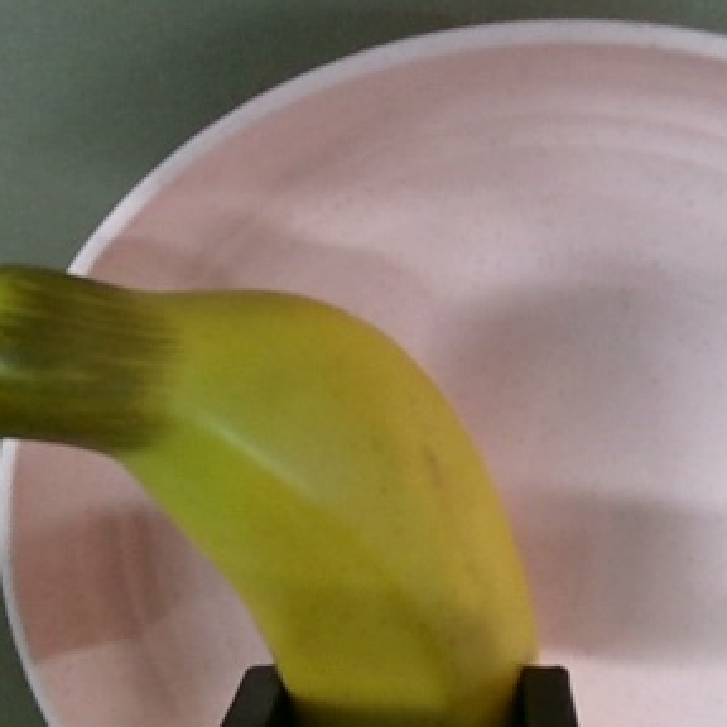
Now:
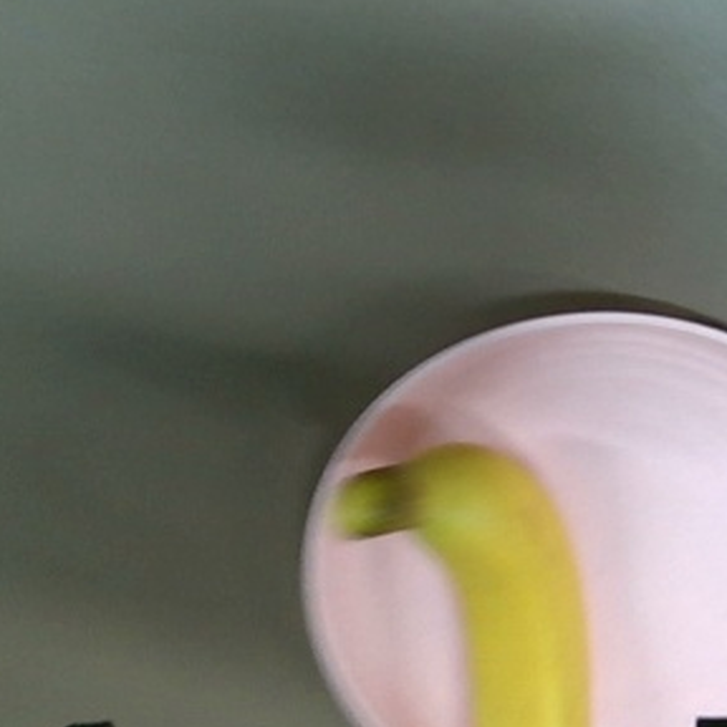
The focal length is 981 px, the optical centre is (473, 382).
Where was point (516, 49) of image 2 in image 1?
out of view
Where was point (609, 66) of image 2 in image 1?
out of view
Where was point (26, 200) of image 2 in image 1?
out of view
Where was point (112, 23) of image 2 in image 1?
out of view
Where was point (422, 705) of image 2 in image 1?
out of view
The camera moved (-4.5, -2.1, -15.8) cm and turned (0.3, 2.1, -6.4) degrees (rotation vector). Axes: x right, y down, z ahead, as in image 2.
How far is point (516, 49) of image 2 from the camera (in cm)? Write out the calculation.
Same point in image 1: out of view, so can't triangulate
Estimated depth ≈ 29.6 cm
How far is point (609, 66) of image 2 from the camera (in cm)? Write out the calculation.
Same point in image 1: out of view, so can't triangulate
Estimated depth ≈ 29.4 cm
